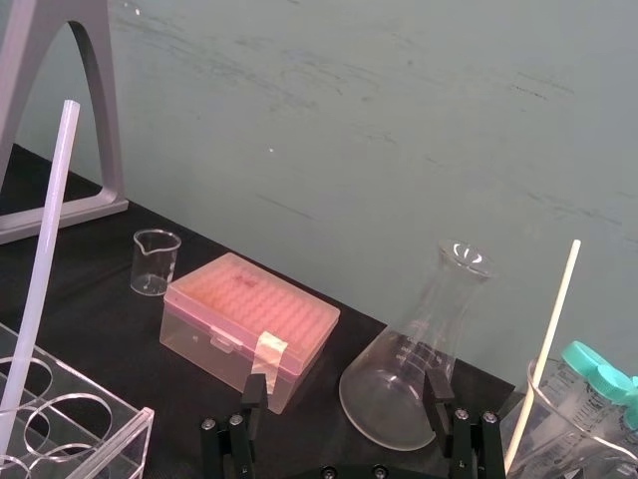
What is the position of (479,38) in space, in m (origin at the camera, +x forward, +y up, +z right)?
(0.542, 0.289, 0.219)

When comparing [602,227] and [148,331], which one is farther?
[602,227]

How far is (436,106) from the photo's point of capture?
0.588 meters

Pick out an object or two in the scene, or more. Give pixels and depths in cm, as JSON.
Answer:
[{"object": "conical flask", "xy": [414, 370], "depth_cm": 27.1}]

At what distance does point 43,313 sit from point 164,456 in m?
0.155

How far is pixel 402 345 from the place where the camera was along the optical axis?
0.902ft

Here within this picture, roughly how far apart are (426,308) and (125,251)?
0.998ft

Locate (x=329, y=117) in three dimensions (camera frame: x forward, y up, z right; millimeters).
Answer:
(646, 212, 11)

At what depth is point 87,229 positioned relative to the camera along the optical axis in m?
0.411

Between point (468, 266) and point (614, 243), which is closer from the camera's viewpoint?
point (468, 266)

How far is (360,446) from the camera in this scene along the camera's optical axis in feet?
0.939

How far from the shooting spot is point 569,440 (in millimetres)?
239

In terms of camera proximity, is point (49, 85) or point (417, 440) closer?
point (417, 440)

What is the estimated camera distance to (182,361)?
0.303 metres

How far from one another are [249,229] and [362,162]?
260mm

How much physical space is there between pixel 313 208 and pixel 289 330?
1.431ft

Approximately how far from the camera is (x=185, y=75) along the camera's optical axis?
706 mm

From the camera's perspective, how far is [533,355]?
654 millimetres
